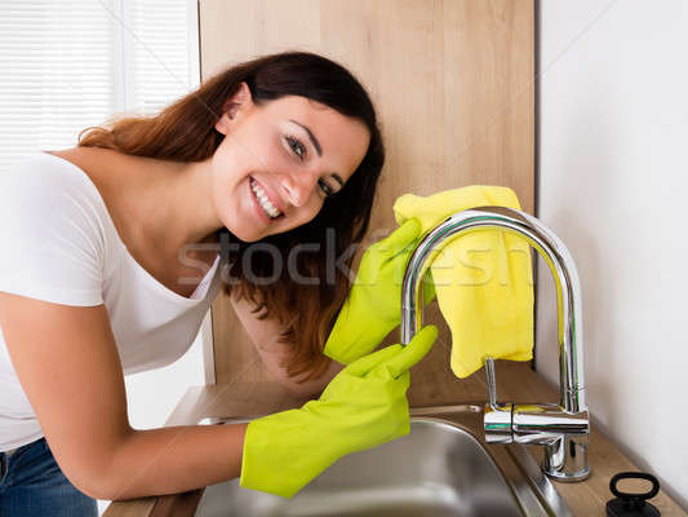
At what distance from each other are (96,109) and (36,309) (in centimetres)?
88

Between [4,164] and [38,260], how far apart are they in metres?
1.04

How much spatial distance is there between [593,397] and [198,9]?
35.7 inches

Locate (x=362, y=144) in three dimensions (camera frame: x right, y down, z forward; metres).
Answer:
(0.03, -0.17, 0.80)

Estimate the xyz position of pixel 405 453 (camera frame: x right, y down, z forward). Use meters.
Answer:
(0.10, 0.30, 0.81)

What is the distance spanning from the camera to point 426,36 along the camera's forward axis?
949 mm

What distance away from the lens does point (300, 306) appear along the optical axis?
997 mm

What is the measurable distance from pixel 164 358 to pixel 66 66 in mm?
818

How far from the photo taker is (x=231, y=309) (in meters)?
1.01

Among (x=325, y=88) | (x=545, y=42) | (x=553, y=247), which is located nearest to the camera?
(x=553, y=247)

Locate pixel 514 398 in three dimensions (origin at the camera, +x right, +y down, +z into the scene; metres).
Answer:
(0.28, 0.23, 0.85)

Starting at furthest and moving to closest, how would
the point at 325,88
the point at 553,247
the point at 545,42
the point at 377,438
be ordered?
the point at 545,42
the point at 325,88
the point at 377,438
the point at 553,247

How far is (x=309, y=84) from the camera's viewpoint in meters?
0.77

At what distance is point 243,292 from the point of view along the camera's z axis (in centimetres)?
97

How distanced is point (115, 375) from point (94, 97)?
3.04 feet

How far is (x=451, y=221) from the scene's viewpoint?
0.52 m

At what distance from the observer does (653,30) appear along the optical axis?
57cm

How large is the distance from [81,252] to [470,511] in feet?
1.99

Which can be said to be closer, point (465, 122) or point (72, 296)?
point (72, 296)

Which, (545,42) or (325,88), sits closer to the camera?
(325,88)

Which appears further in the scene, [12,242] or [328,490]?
[328,490]

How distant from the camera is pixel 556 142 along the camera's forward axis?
2.88 feet

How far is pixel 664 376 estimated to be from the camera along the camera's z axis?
1.86 feet
